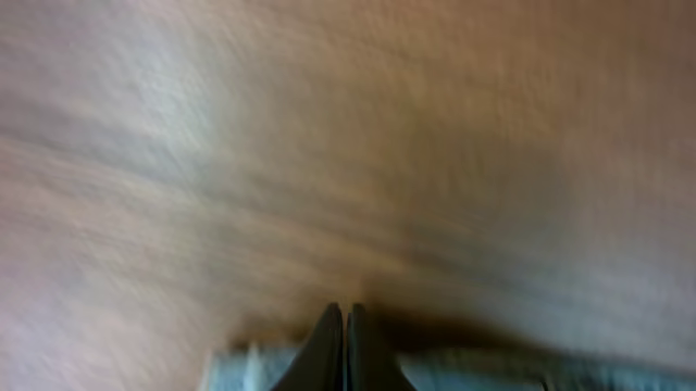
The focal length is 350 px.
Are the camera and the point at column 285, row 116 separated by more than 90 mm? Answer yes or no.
yes

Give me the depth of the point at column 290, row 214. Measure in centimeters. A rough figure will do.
The point at column 290, row 214 sits 13 cm from the camera.

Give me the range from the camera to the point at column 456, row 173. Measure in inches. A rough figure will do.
Seen from the camera, the point at column 456, row 173 lies at a depth of 5 in.

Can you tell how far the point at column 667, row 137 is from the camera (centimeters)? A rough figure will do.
The point at column 667, row 137 appears at a camera distance of 14 cm.

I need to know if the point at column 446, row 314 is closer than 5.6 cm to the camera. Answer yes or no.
no

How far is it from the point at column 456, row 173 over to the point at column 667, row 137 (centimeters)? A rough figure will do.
The segment joining the point at column 456, row 173 and the point at column 667, row 137 has a length of 9 cm.

